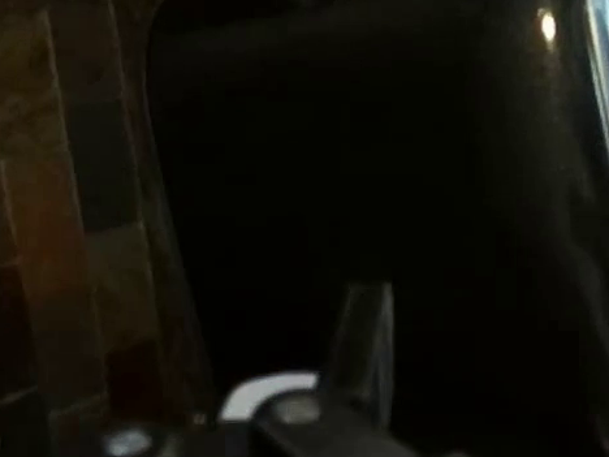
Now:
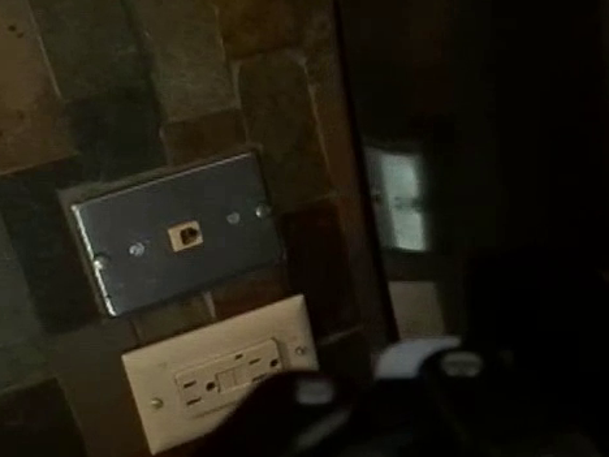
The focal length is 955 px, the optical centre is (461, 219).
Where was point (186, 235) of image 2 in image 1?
out of view
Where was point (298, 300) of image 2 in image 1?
out of view
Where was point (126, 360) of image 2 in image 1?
out of view
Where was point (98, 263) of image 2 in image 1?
out of view
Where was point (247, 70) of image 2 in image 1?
out of view
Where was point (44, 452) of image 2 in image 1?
out of view
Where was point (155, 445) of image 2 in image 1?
out of view
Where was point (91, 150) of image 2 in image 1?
out of view
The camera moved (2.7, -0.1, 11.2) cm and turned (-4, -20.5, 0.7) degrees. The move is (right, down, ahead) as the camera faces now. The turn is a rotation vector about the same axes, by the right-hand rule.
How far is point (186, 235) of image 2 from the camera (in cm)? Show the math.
In image 1: out of view, so can't triangulate
Depth by eye: about 59.4 cm
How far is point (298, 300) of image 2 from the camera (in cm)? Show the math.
In image 1: out of view, so can't triangulate
Depth by eye: about 64.1 cm
